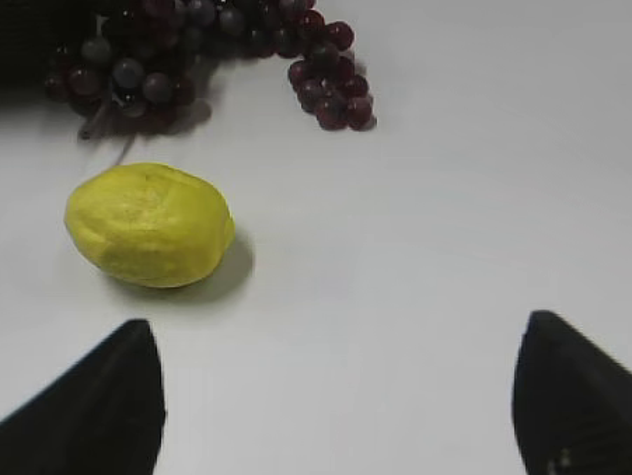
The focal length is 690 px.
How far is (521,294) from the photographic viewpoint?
0.350 metres

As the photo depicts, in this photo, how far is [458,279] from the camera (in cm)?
35.8

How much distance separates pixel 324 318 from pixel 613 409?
26.6 cm

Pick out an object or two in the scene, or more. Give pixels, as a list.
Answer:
- grape (159, 88)

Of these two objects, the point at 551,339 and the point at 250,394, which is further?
the point at 250,394

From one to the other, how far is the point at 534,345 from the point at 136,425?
6.3 cm

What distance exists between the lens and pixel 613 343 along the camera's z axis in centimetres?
33.2

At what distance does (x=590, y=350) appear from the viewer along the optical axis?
0.332 ft

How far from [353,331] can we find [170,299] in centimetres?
9.7

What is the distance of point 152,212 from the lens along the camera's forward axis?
0.318 meters

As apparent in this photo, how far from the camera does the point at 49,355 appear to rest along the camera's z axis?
1.107 feet

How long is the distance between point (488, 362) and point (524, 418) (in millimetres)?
220

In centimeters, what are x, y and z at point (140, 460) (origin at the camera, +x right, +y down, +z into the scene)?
(-2.7, 3.5, 11.0)

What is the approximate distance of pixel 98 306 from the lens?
1.162 feet

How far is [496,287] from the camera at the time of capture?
13.90 inches

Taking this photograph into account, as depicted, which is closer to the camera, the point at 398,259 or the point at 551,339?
the point at 551,339

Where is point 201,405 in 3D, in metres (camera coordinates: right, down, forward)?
(-0.053, 0.078, 0.323)

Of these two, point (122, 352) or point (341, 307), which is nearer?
point (122, 352)
